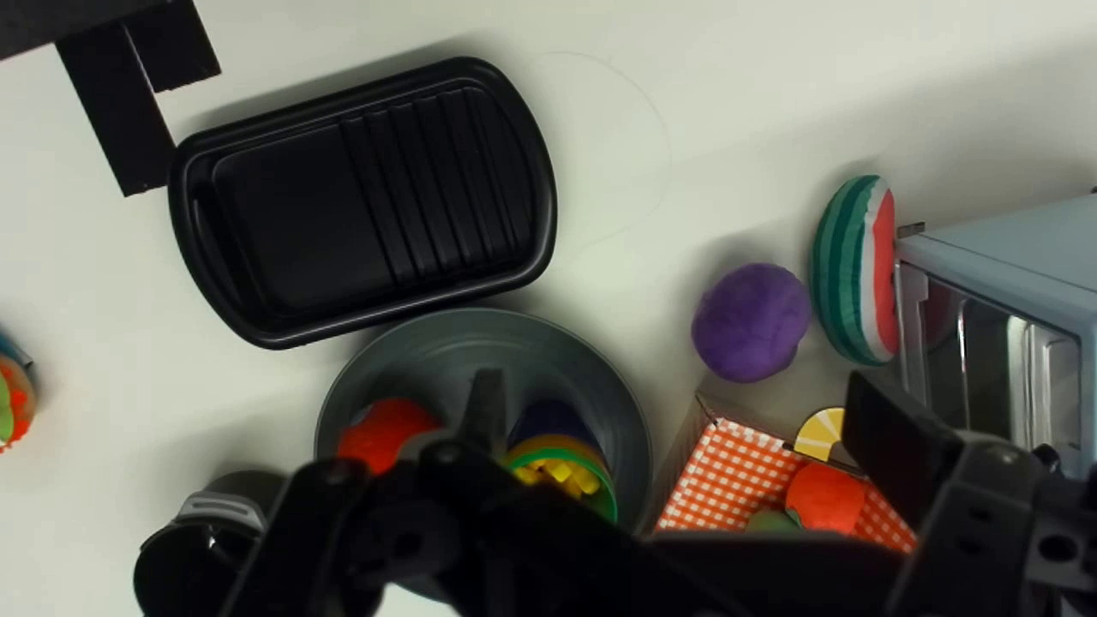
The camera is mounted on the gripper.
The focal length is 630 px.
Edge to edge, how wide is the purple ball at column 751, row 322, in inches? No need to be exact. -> 3 in
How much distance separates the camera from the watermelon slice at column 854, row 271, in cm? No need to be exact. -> 41 cm
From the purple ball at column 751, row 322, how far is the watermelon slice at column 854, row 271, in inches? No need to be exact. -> 3 in
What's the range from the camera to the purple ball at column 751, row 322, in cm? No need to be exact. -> 41 cm
